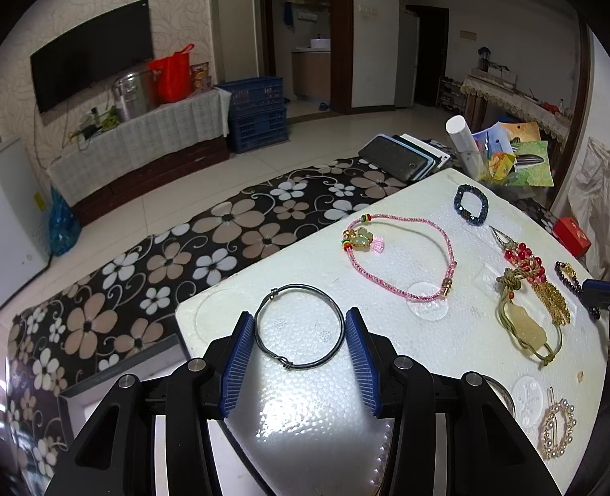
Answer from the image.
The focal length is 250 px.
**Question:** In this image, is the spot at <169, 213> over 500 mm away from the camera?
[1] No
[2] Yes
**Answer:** [2] Yes

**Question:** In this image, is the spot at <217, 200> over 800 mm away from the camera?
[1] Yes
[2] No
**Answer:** [1] Yes

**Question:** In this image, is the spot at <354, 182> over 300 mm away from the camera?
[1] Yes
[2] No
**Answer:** [1] Yes

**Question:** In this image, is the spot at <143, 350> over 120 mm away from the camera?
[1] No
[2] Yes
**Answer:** [2] Yes

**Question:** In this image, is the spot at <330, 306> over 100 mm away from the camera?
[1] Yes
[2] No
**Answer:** [1] Yes

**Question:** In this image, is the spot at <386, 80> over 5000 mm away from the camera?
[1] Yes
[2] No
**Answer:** [2] No

